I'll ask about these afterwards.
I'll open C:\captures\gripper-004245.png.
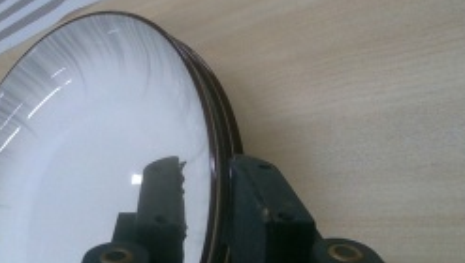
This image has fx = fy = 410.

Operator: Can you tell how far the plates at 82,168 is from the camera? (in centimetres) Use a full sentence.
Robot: From where the picture was taken, the plates at 82,168 are about 22 cm away.
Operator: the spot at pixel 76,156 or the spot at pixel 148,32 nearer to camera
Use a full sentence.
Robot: Looking at the spot at pixel 76,156 and the spot at pixel 148,32, the camera sits closer to the spot at pixel 148,32.
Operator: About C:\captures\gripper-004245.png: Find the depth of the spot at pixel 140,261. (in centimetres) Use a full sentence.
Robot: The range from the camera to the spot at pixel 140,261 is 7 cm.
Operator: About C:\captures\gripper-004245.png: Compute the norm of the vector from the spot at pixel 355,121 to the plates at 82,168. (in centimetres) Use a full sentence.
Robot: The vector from the spot at pixel 355,121 to the plates at 82,168 has a length of 14 cm.
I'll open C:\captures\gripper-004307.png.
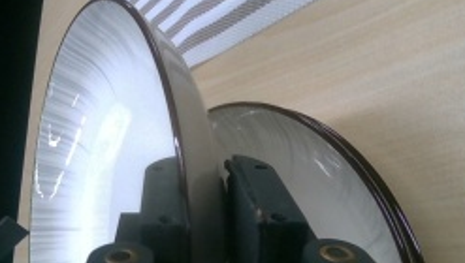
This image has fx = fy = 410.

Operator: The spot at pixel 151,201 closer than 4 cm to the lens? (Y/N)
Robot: N.
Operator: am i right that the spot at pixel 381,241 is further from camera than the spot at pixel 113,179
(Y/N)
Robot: N.
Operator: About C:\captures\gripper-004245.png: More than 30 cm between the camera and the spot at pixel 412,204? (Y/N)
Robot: N.
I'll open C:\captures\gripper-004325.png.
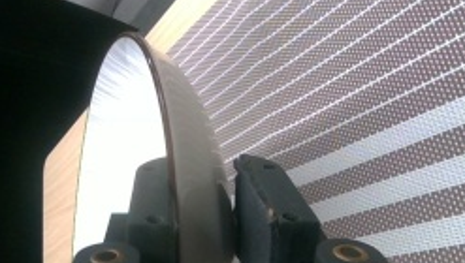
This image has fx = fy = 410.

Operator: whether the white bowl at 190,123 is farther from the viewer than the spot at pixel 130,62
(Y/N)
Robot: N.
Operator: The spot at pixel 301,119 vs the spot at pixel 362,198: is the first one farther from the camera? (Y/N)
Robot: Y.
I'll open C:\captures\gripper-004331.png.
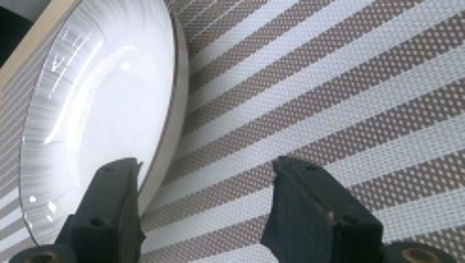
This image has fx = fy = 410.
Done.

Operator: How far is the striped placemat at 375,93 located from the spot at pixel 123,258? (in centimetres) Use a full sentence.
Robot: Between the striped placemat at 375,93 and the spot at pixel 123,258, the distance is 12 cm.
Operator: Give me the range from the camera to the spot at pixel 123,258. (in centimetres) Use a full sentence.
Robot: The spot at pixel 123,258 has a depth from the camera of 7 cm.
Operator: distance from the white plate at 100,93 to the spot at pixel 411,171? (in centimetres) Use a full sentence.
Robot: The distance separating the white plate at 100,93 and the spot at pixel 411,171 is roughly 22 cm.
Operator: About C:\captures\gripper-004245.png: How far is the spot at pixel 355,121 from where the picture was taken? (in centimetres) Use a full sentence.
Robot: The z-distance from the camera to the spot at pixel 355,121 is 16 cm.
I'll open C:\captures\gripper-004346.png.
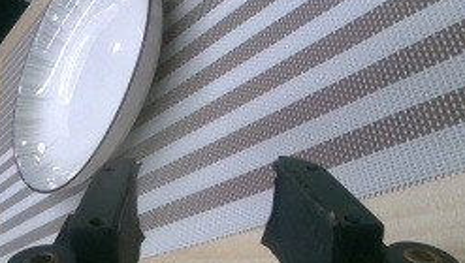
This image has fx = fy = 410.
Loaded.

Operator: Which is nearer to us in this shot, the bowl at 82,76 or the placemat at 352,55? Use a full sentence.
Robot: For the bowl at 82,76 versus the placemat at 352,55, closer to the camera is the placemat.
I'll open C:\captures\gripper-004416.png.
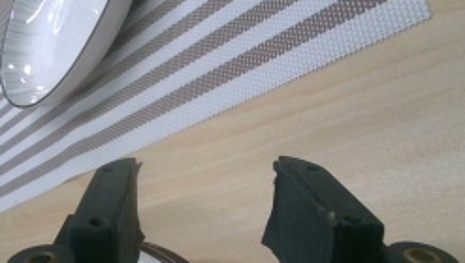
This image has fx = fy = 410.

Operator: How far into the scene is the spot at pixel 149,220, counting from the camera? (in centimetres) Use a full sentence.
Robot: The spot at pixel 149,220 appears at a camera distance of 22 cm.
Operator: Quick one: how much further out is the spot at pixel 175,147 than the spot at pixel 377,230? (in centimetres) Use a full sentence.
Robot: From the viewpoint, the spot at pixel 175,147 is farther than the spot at pixel 377,230 by approximately 15 cm.
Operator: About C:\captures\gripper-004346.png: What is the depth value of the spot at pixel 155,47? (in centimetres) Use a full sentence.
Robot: The camera sees the spot at pixel 155,47 at a depth of 23 cm.
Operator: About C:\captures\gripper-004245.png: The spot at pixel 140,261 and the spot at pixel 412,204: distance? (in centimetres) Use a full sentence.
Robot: Taking depth into account, the spot at pixel 140,261 and the spot at pixel 412,204 are 11 cm apart.
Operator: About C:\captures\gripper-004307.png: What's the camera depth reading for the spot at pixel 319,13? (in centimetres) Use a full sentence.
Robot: The camera sees the spot at pixel 319,13 at a depth of 22 cm.
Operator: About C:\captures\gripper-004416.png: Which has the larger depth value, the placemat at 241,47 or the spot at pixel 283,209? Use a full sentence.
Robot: Given the placemat at 241,47 and the spot at pixel 283,209, the farther one from the lens is the placemat at 241,47.
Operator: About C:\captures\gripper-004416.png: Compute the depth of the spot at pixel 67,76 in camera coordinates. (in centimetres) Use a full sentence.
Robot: Along the camera's viewing axis, the spot at pixel 67,76 is 25 cm out.
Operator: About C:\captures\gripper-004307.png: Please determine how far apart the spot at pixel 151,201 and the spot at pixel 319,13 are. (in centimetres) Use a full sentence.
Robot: In the real scene, the spot at pixel 151,201 and the spot at pixel 319,13 are separated by 17 cm, point to point.
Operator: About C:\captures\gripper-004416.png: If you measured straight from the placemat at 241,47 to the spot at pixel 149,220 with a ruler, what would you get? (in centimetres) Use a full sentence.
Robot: The placemat at 241,47 and the spot at pixel 149,220 are 10 cm apart.
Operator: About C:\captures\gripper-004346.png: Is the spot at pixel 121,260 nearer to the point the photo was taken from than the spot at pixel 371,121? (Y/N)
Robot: Y.
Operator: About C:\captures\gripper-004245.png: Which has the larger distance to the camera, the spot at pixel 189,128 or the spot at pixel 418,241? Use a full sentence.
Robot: Between the spot at pixel 189,128 and the spot at pixel 418,241, the one lying at greater depth is the spot at pixel 189,128.
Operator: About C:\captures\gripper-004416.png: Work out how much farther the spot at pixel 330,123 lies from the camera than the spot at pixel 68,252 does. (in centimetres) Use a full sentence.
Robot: Taking the spot at pixel 68,252 as the reference, the spot at pixel 330,123 is farther away by 10 cm.
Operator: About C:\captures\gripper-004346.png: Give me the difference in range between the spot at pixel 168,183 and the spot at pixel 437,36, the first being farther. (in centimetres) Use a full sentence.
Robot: The distance from the camera to the spot at pixel 168,183 exceeds that to the spot at pixel 437,36 by 7 cm.
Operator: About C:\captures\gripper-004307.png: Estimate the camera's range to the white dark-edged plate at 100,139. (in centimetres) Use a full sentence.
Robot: Along the camera's viewing axis, the white dark-edged plate at 100,139 is 21 cm out.
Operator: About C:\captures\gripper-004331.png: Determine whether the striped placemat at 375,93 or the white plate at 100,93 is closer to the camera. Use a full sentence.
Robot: Weighing the striped placemat at 375,93 against the white plate at 100,93 for camera distance, the nearer is the striped placemat.
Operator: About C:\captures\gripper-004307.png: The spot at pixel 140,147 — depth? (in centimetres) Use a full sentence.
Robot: The distance from the camera to the spot at pixel 140,147 comes out to 19 cm.
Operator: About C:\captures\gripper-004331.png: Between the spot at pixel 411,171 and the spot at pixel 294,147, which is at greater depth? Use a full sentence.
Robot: Between the spot at pixel 411,171 and the spot at pixel 294,147, the object deeper in the scene is the spot at pixel 294,147.
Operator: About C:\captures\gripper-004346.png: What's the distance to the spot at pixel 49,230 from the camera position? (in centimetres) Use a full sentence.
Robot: In camera coordinates, the spot at pixel 49,230 has a depth of 30 cm.
